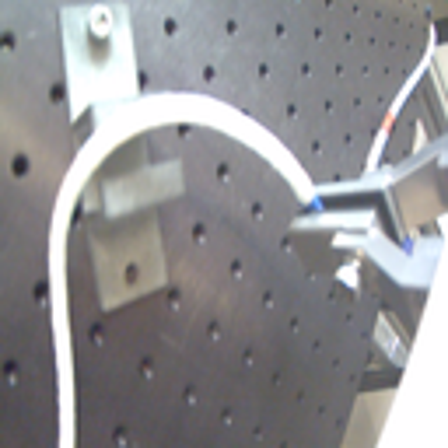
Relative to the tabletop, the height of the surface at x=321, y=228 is 5.8 cm.
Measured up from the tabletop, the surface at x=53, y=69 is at 0.0 cm.
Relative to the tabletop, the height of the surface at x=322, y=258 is 5.4 cm.
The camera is 13.0 cm above the tabletop.
